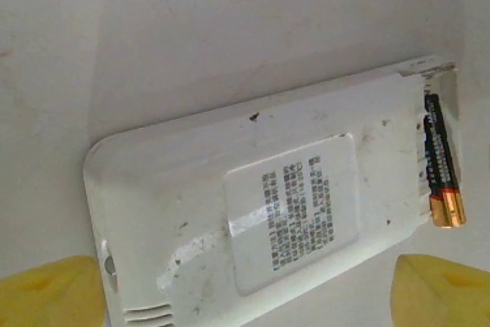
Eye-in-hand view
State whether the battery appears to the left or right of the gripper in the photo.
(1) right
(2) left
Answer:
1
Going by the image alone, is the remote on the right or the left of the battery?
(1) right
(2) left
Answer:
2
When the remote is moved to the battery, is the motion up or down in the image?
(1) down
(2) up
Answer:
2
